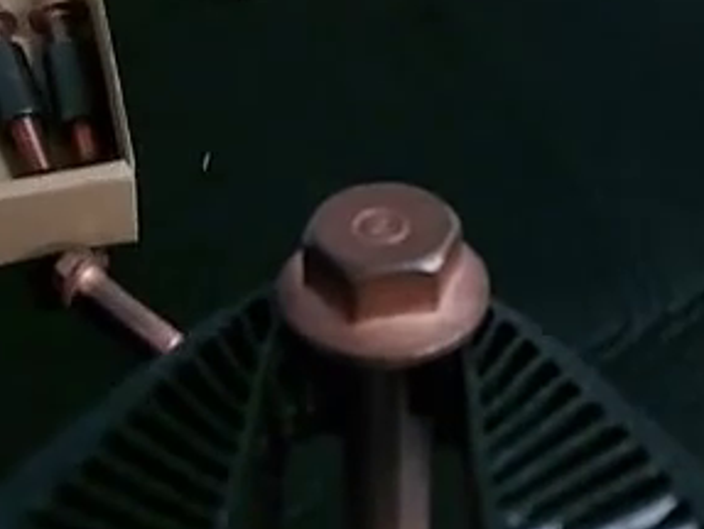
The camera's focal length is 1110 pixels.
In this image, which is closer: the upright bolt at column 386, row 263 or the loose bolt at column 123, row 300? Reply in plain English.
Going with the upright bolt.
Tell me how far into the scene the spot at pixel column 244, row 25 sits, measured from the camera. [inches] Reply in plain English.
Close to 16.9 inches.
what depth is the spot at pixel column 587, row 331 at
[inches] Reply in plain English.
About 14.8 inches.
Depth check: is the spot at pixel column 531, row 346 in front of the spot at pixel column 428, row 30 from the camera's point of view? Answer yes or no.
yes
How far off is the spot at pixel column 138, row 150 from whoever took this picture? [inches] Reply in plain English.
Approximately 15.6 inches.
